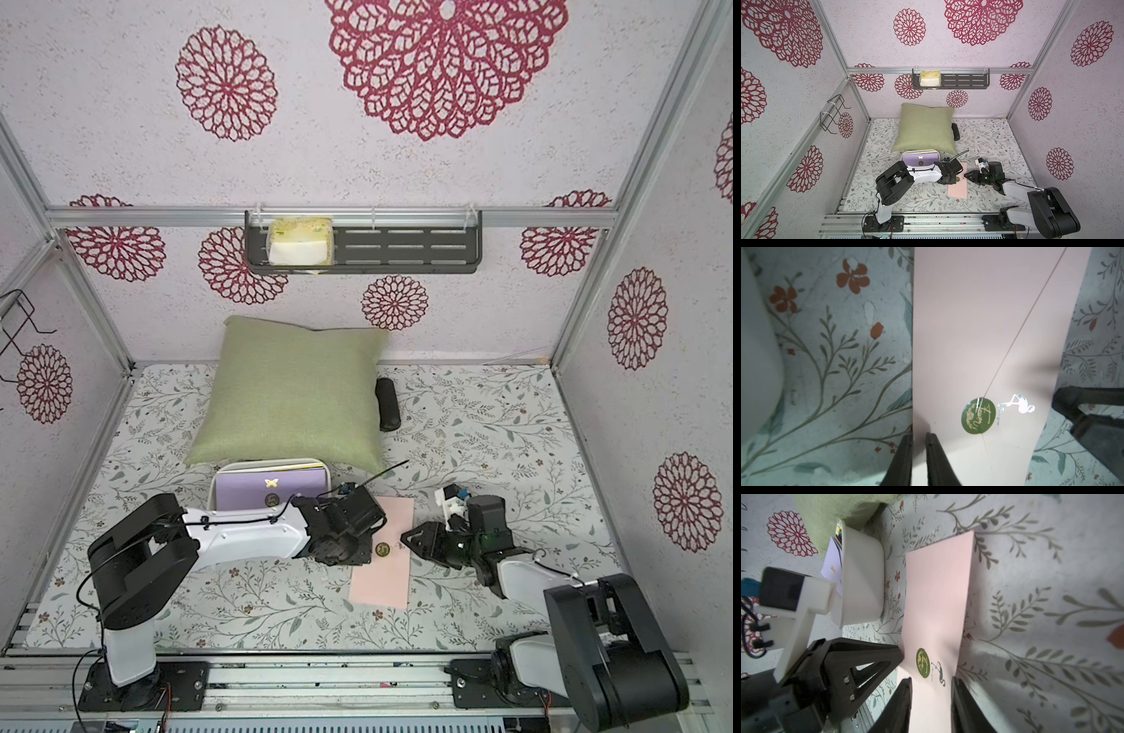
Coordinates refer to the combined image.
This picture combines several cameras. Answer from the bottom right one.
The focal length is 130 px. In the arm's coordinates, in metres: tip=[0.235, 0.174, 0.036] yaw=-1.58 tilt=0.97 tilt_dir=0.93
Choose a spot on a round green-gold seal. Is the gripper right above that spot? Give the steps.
Round green-gold seal: pixel (923, 663)
Going straight down, the gripper lands at: (955, 677)
Error right in the image ≈ -0.045 m
Error up in the image ≈ 0.001 m
Image right, in the arm's axes = (cos(yaw), sin(yaw)) = (cos(-1.58), sin(-1.58)) = (-0.009, -1.000)
Image up, in the arm's axes = (-sin(yaw), cos(yaw)) = (1.000, -0.009)
Move = error right × image right + error up × image up = -0.045 × (-0.009, -1.000) + 0.001 × (1.000, -0.009) = (0.001, 0.045) m
Goal = tip + move = (0.235, 0.174) + (0.001, 0.045) = (0.236, 0.219) m
Distance to move = √(0.001² + 0.045²) = 0.045 m
Lined up (within 0.02 m)? 0.045 ≥ 0.02, so no
